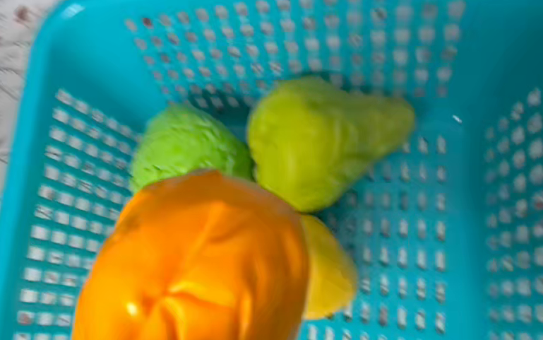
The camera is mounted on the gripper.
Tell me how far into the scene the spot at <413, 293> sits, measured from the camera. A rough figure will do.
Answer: 28 centimeters.
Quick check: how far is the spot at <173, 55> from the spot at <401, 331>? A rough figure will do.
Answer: 19 centimeters.
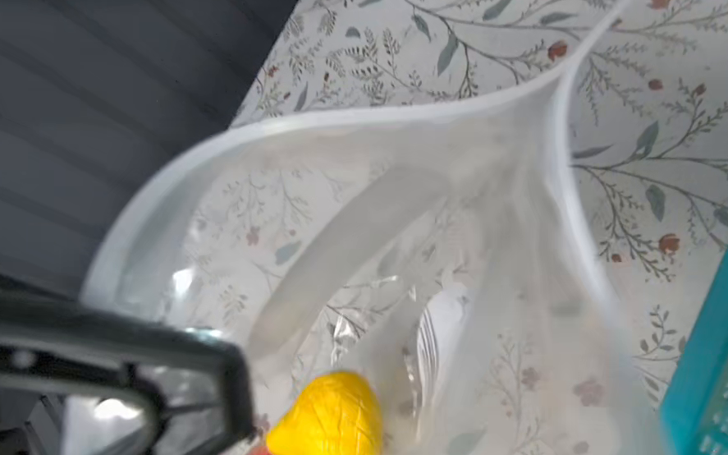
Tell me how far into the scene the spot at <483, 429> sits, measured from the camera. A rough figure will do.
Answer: 33 centimeters.
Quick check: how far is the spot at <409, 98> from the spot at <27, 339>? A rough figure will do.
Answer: 41 centimeters.
